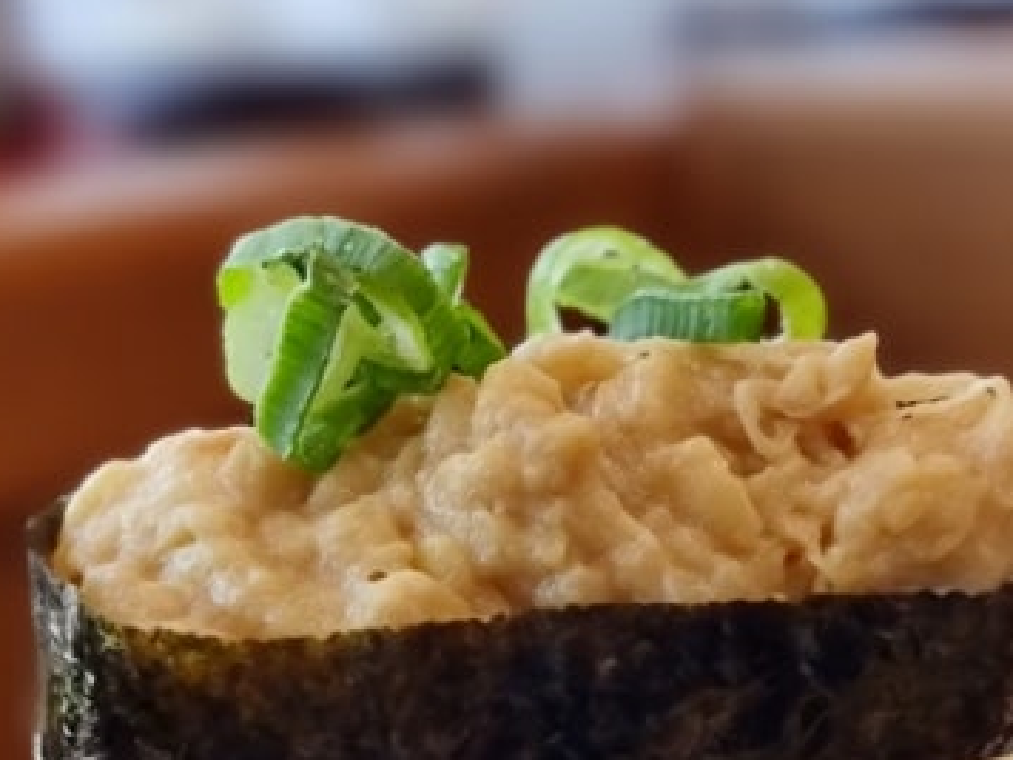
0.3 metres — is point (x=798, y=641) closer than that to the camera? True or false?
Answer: true
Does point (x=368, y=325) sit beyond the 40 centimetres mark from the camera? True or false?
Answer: false
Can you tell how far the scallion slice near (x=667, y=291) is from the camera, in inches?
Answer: 8.9 inches
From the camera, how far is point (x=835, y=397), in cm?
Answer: 21.8 centimetres
